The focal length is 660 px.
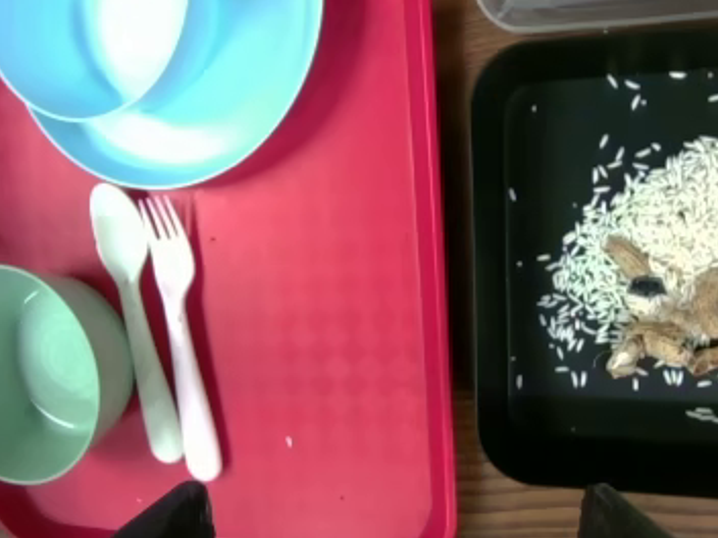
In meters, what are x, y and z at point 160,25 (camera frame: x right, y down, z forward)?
(-0.103, -0.127, 0.351)

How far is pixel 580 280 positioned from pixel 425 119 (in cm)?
10.3

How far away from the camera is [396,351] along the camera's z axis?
0.333 metres

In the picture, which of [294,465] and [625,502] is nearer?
[625,502]

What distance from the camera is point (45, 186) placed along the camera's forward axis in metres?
0.390

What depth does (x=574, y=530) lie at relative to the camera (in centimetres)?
31.7

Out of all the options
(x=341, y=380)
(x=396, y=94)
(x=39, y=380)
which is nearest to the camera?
(x=396, y=94)

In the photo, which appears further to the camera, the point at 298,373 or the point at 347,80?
the point at 298,373

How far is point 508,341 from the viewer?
1.026ft

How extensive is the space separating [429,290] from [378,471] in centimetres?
10.3

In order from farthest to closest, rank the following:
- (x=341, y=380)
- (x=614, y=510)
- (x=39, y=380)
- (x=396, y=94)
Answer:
1. (x=39, y=380)
2. (x=341, y=380)
3. (x=396, y=94)
4. (x=614, y=510)

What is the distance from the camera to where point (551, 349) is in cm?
30.8

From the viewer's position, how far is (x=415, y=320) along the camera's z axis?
32.8 centimetres

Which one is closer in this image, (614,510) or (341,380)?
(614,510)

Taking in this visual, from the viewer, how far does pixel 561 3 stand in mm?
280

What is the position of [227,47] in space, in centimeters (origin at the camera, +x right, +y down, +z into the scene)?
(-6.6, -11.2, 33.8)

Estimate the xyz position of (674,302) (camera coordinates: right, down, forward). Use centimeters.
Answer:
(13.9, 1.5, 28.3)

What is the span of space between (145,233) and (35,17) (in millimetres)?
122

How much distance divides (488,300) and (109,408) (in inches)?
8.19

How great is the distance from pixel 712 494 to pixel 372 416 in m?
0.161

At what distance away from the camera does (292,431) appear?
358 millimetres

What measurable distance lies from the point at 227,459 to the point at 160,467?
0.148 ft

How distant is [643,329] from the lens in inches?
11.25
